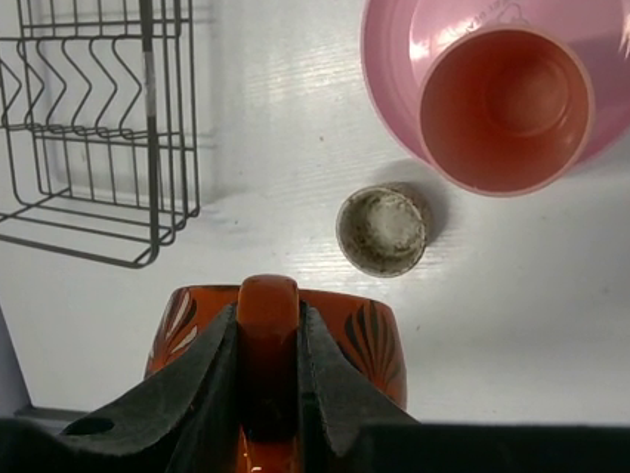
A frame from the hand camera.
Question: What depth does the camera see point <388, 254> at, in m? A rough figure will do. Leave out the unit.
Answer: 0.48

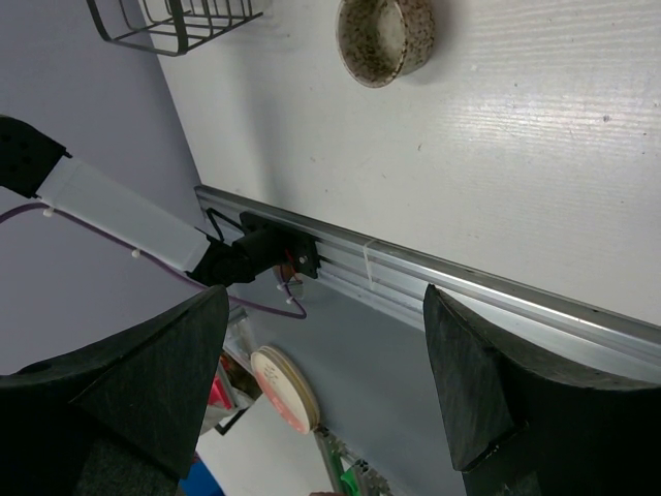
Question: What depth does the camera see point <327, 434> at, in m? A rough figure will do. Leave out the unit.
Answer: 0.87

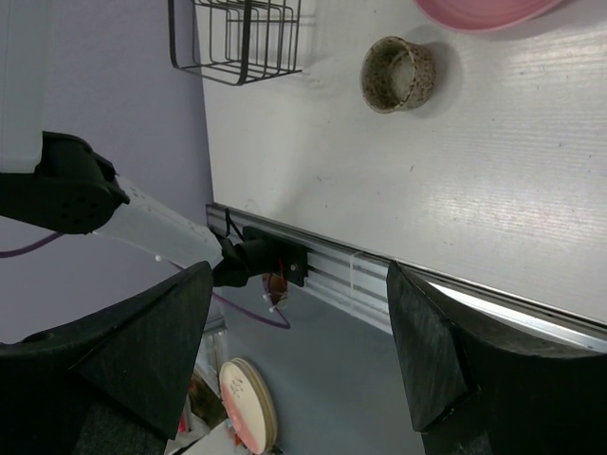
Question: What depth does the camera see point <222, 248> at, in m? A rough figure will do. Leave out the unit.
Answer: 0.56

